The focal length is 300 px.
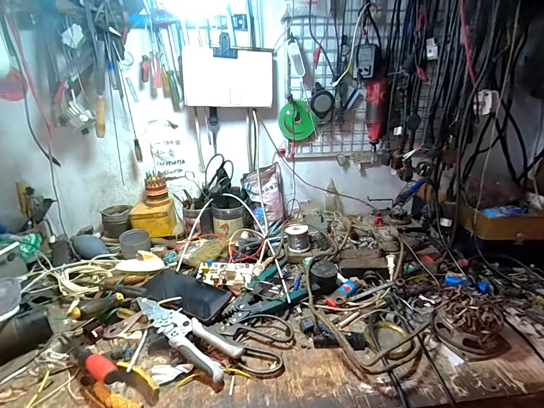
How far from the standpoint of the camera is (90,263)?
27.00 inches

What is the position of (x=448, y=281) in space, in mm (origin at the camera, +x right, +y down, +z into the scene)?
(369, 162, 636)

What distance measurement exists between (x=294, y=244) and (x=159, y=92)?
0.500 m

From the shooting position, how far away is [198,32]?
0.700m

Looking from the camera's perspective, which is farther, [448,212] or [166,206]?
[166,206]

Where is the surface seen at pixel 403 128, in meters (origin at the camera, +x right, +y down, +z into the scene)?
(0.332, -0.190, 0.763)

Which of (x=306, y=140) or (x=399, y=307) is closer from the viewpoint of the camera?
(x=399, y=307)

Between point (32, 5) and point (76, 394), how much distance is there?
71.7cm

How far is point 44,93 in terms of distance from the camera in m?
0.718

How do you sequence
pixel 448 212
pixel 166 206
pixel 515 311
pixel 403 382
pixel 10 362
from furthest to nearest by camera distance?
1. pixel 166 206
2. pixel 448 212
3. pixel 515 311
4. pixel 10 362
5. pixel 403 382

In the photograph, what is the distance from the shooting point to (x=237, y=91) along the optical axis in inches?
28.21

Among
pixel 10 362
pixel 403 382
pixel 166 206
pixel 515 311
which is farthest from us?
pixel 166 206

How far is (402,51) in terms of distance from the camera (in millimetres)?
722

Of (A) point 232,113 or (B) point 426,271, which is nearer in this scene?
(B) point 426,271

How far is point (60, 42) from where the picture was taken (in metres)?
0.653

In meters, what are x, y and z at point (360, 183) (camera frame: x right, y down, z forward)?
(0.267, -0.062, 0.920)

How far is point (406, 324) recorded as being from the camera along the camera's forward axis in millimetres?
513

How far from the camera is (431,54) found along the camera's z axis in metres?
0.682

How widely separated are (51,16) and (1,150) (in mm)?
359

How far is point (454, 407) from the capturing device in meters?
0.389

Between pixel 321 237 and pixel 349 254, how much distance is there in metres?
0.074

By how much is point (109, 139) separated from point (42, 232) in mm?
294

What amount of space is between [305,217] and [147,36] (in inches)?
21.45
